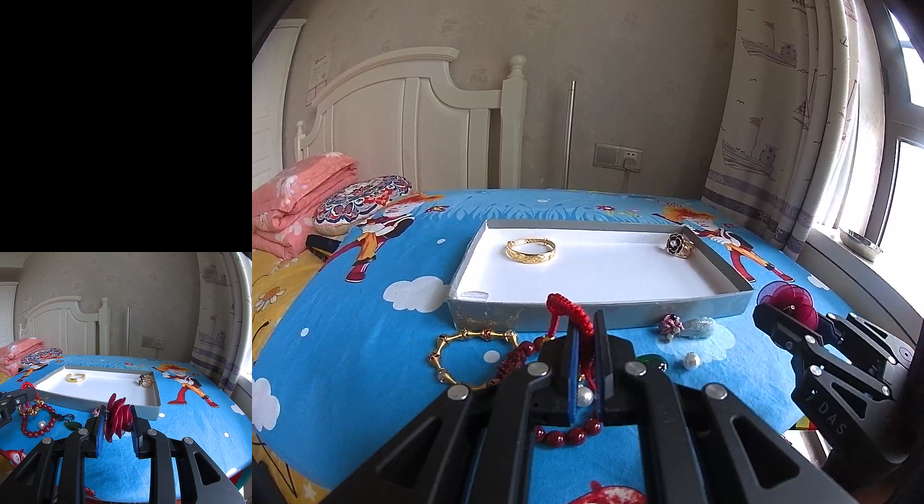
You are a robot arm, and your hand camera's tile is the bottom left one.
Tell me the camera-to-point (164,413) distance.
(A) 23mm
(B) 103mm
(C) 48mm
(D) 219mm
D
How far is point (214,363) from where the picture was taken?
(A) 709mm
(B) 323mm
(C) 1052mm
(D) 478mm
D
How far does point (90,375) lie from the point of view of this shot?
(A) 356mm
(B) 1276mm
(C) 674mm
A
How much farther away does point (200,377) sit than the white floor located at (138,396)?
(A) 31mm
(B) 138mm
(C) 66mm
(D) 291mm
B
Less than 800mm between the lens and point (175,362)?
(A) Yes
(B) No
A
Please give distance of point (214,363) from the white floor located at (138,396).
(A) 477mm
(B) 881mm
A
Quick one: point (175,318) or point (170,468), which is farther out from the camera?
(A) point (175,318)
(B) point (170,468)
A
